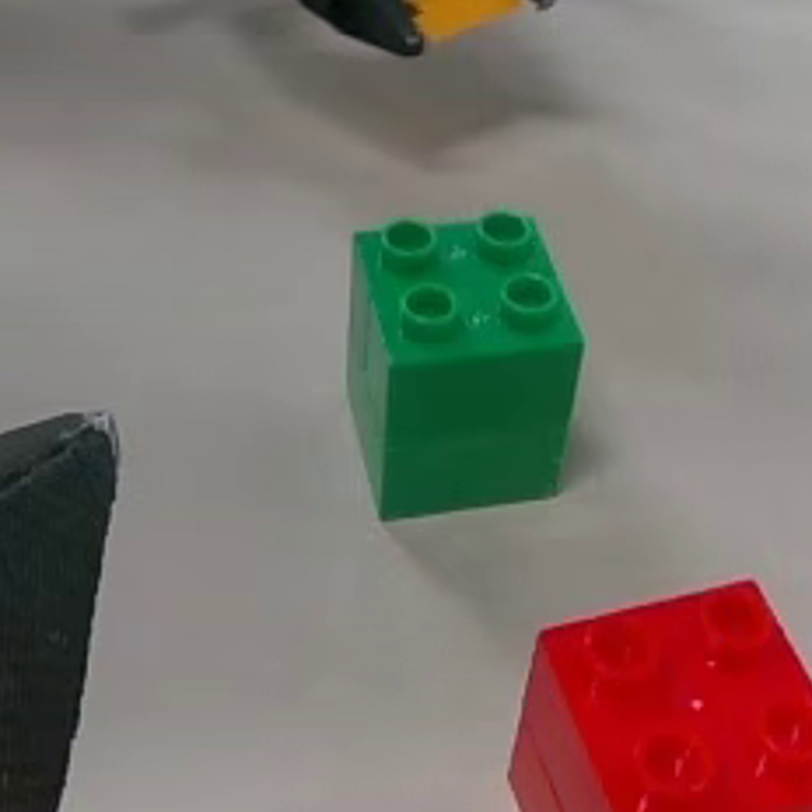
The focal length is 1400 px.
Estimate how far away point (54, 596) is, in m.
0.087
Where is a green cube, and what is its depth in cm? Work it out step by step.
Position in the image: (467, 341)
Edges: (451, 226), (479, 505)
Apparent size = sqrt((479 - 451)^2 + (505 - 226)^2) = 280 px
Actual size: about 4.4 cm
Depth = focal length * actual size / apparent size = 1400 * 4.4 / 280 = 22.0 cm
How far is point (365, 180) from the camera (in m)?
0.281
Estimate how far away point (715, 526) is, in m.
0.224
